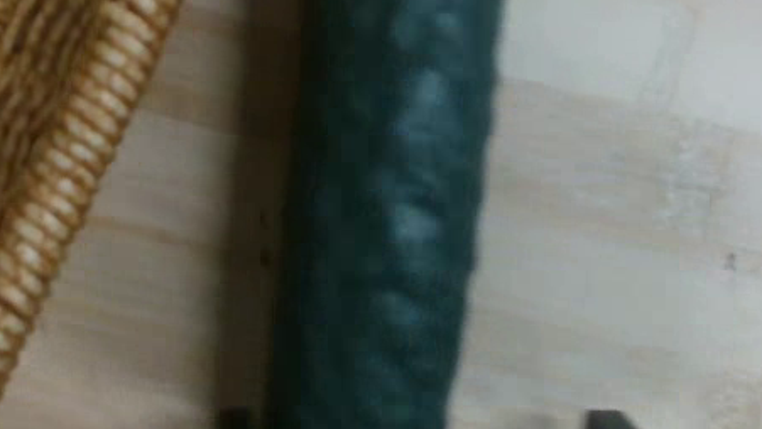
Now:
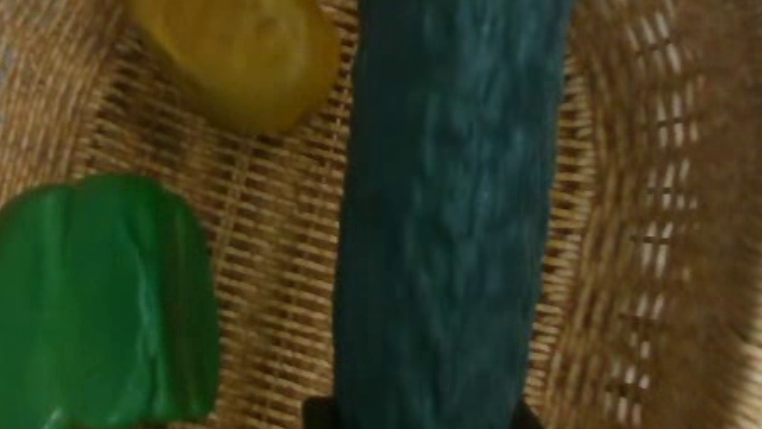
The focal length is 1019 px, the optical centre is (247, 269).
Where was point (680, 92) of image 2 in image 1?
out of view
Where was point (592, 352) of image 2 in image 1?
[17, 87]
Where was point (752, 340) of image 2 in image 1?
out of view
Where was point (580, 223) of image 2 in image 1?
out of view
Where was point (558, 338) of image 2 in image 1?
out of view
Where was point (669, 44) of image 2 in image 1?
out of view
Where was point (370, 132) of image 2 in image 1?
moved
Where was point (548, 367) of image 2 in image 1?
out of view
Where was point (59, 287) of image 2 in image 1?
out of view
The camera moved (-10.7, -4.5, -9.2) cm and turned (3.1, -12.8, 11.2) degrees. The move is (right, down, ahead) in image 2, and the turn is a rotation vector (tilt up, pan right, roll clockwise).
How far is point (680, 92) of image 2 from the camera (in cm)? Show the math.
Same point in image 1: out of view, so can't triangulate
Depth ≈ 29.2 cm
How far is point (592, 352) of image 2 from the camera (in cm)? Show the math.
Same point in image 1: (17, 87)
Lens distortion: small
Without the rotation = (17, 87) rotated by (-3.1, 12.8, -11.2) degrees = (224, 172)
Parallax in x = 224 − 592 = -368 px
Pixels from centre = 224 − 247 = -23 px
Depth = (focal length × move right − pixels from centre × move ahead) ÷ parallax = (1019 × (-10.7) − (-23) × (-9.2)) ÷ (-368) = (-10903.3 − 211.6) ÷ (-368) = -11114.9 ÷ (-368) = 30.2 cm
